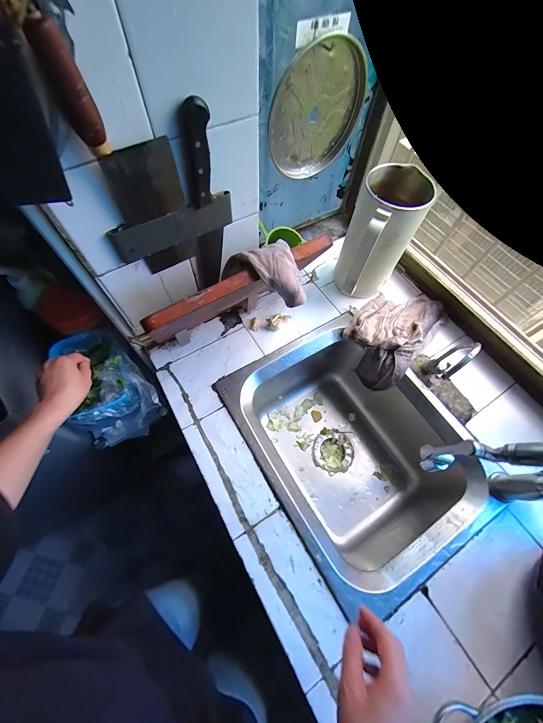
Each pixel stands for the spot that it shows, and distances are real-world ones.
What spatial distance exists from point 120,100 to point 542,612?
904mm

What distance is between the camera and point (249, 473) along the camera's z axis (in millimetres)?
544

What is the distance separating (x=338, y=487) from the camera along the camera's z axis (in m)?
0.730

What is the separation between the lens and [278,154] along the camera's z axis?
23.26 inches

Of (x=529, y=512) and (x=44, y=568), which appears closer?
(x=529, y=512)

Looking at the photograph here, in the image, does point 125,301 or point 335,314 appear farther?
point 335,314

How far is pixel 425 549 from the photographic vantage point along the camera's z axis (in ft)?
1.628

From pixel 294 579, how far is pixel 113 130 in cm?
67.4

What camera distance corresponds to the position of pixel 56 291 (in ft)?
2.106

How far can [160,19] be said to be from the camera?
0.292m

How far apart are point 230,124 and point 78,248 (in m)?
0.268

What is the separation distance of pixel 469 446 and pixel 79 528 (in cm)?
123.2

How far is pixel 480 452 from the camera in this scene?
0.311 metres

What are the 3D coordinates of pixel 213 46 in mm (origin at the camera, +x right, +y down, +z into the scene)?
(-67, -368, 331)

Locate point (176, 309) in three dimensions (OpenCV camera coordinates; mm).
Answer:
(-139, -77, 418)

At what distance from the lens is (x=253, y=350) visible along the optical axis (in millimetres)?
654

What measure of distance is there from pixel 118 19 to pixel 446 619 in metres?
0.864

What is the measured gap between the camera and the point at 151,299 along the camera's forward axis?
56.1 centimetres

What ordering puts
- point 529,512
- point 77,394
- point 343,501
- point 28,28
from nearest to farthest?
point 28,28 → point 77,394 → point 529,512 → point 343,501

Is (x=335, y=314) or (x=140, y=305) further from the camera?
(x=335, y=314)

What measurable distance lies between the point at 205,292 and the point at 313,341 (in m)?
0.316

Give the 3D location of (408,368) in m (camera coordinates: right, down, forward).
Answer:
(0.306, 0.016, 0.634)

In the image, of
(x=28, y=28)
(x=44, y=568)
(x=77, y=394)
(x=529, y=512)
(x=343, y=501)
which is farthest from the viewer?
(x=44, y=568)
